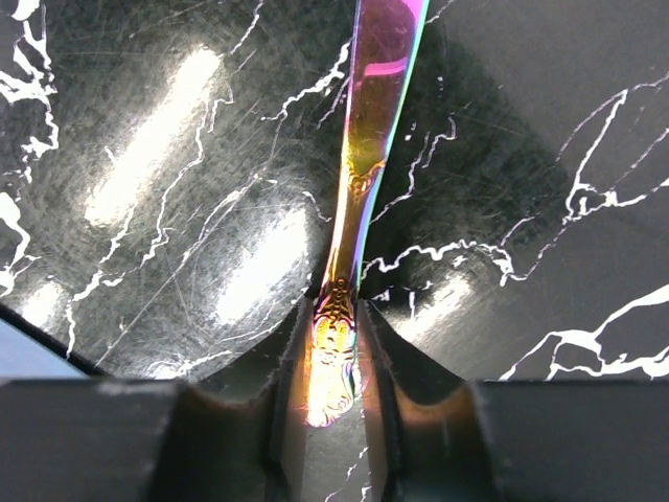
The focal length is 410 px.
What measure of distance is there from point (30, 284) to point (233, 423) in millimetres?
142

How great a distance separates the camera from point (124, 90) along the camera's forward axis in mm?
131

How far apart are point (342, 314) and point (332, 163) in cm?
5.2

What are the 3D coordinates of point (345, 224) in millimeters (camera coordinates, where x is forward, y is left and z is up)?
(137, -2, 10)

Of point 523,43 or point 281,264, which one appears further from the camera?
point 281,264

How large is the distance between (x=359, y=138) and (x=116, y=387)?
0.10 m

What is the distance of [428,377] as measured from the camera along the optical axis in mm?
80

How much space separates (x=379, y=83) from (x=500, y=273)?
76mm

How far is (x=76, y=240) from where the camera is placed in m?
0.15

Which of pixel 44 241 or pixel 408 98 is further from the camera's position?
pixel 44 241

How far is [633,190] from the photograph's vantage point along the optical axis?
129 mm

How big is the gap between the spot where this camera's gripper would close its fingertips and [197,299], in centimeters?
5.3

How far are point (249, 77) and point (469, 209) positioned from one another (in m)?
0.08

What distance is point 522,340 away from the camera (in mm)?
152

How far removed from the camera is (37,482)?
3.0cm

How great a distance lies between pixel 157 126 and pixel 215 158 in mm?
22

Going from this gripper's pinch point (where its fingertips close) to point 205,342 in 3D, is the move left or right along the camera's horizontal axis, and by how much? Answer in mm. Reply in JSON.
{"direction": "left", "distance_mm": 52}

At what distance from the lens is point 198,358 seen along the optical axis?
0.17 metres

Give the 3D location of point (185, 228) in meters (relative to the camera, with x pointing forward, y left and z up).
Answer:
(0.147, 0.055, 0.010)

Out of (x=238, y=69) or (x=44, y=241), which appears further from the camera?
(x=44, y=241)

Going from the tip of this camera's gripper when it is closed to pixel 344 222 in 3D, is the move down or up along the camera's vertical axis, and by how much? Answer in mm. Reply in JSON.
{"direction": "up", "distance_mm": 30}

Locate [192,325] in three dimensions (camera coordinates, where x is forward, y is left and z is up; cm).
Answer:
(16.1, 5.8, -2.8)

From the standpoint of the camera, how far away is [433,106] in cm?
12.6

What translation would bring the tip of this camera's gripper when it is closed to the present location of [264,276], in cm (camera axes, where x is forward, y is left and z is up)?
(0.2, 2.5, 1.2)

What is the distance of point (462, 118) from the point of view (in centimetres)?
12.6
